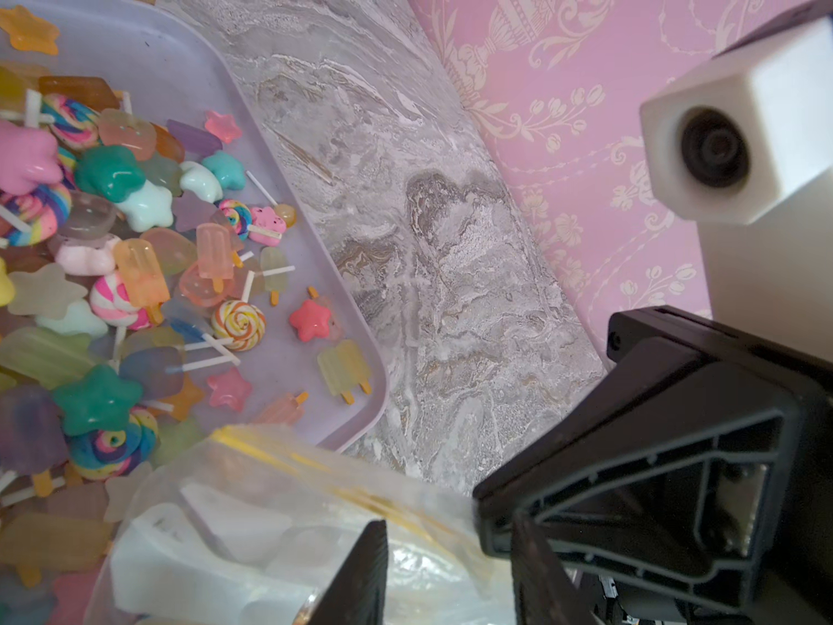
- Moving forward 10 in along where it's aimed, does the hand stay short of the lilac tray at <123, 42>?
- No.
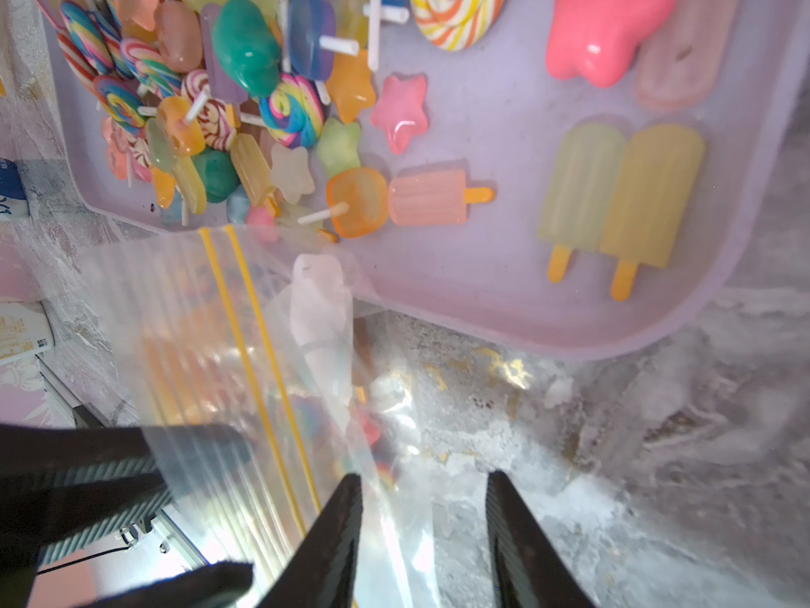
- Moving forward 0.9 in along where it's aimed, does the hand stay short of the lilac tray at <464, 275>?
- Yes.
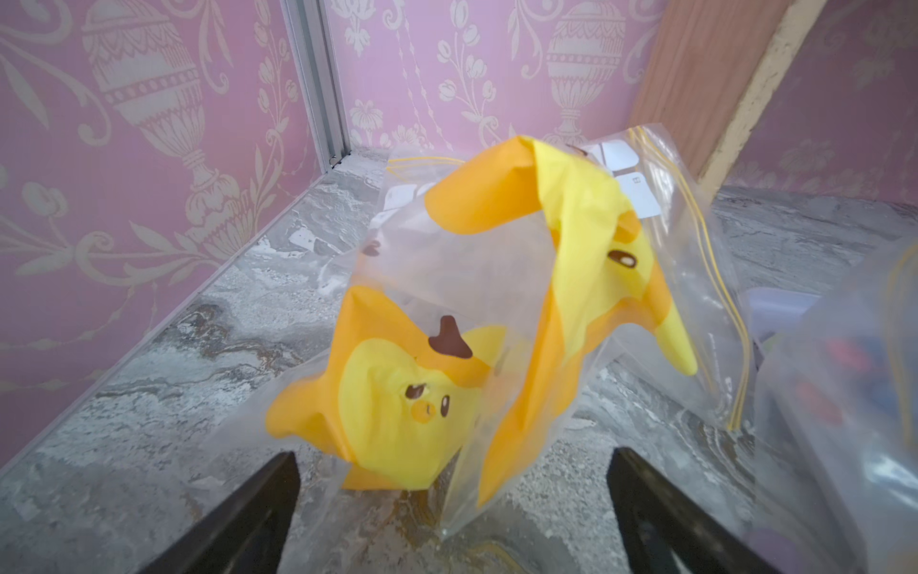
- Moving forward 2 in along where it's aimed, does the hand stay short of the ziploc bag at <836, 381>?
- Yes.
